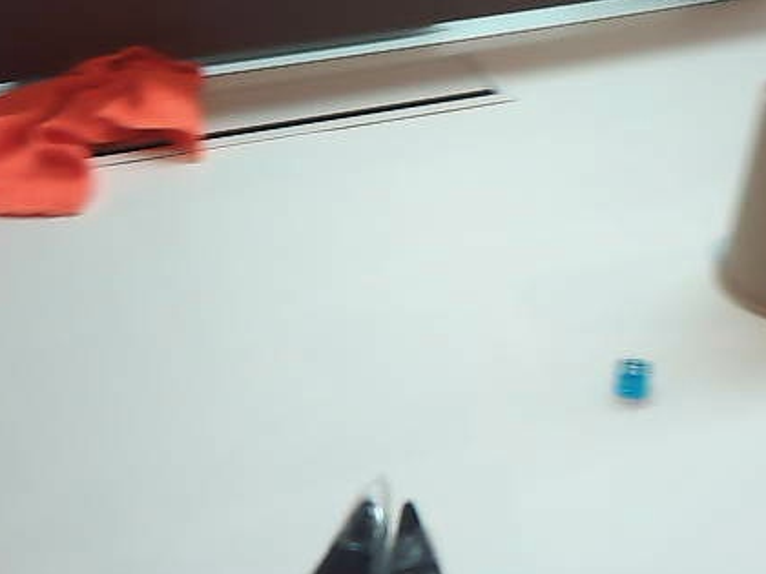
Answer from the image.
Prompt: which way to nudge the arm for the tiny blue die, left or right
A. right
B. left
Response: A

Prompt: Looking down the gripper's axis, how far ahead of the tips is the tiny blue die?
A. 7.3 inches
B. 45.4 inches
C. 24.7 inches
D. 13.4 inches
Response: A

